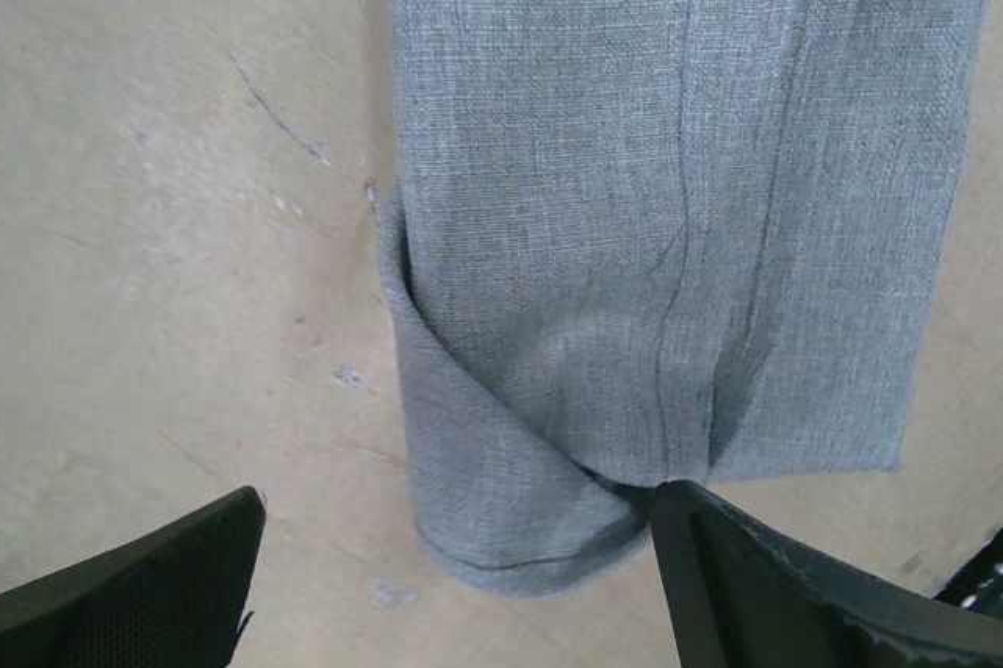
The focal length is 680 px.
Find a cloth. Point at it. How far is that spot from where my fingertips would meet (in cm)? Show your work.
Where the fingertips would meet: at (467, 495), depth ≈ 14.8 cm
Cloth: at (665, 219), depth ≈ 17.4 cm
Ahead = object depth − fingertip depth = 17.4 − 14.8 = 2.6 cm
Right of the fingertips ≈ 5.0 cm
Down from the fingertips ≈ -6.7 cm
Straight-line distance = √(ahead² + right² + down²) = √(2.6² + 5.0² + (-6.7)²) = 8.8 cm
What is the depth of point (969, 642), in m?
0.069
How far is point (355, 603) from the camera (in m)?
0.240
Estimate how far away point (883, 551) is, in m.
0.238
